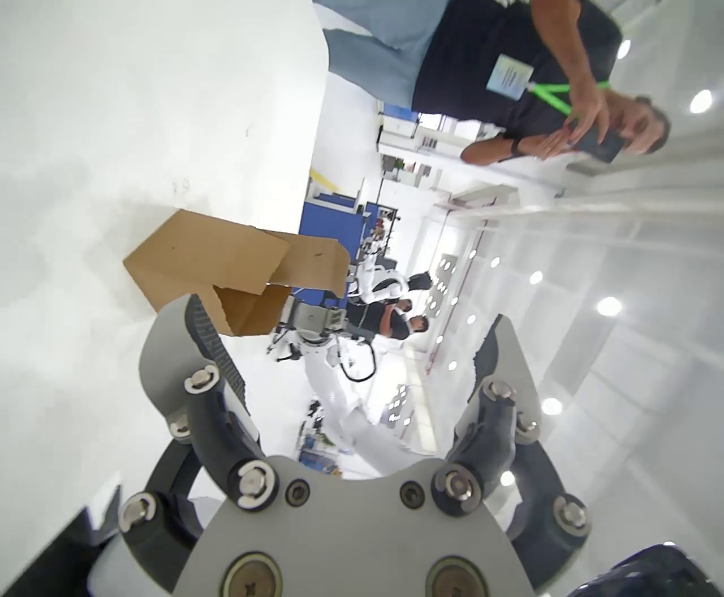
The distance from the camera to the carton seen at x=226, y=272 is 222 millimeters.
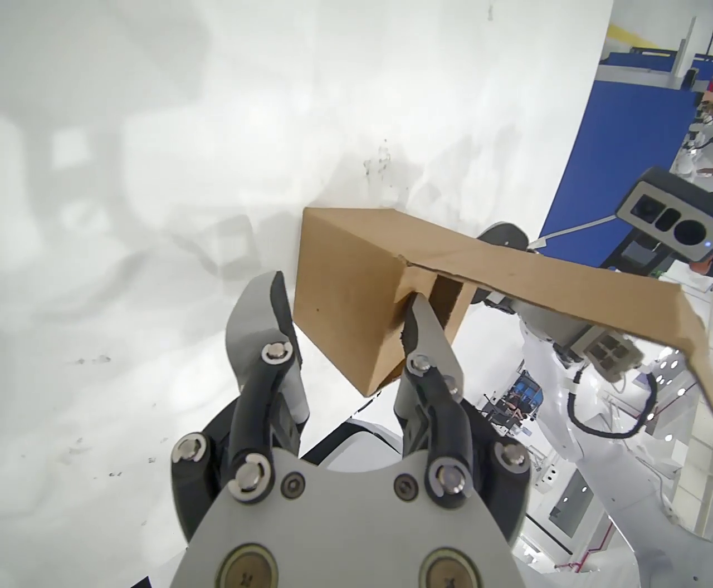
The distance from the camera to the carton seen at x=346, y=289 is 143 millimeters.
